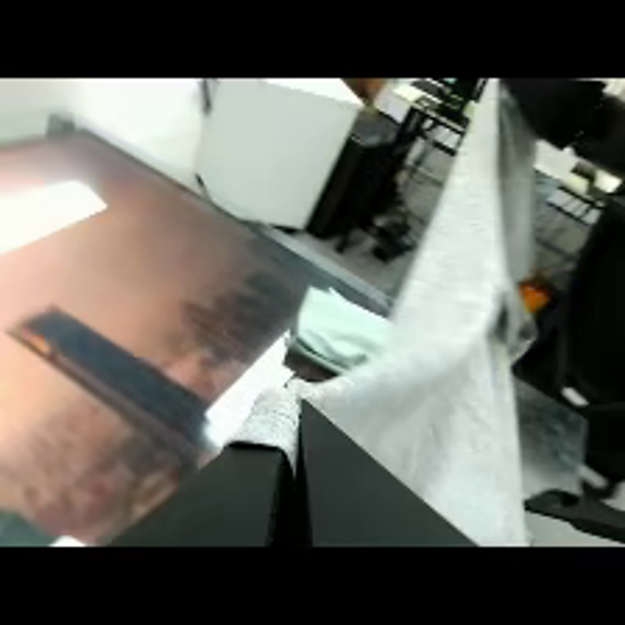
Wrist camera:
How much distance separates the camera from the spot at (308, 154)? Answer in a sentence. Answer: The range from the camera to the spot at (308, 154) is 2.77m.
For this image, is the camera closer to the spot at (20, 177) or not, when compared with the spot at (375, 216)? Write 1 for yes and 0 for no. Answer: 1
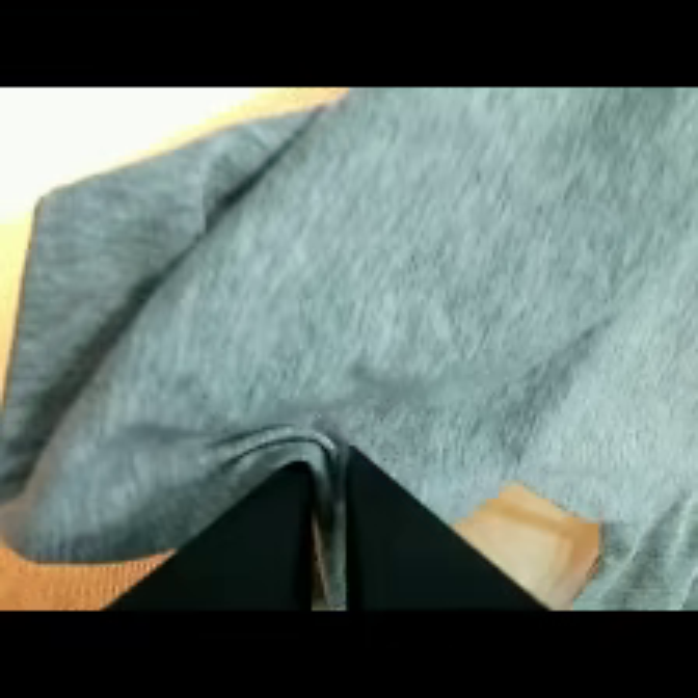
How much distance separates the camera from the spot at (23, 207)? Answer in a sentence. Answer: The range from the camera to the spot at (23, 207) is 0.13m.
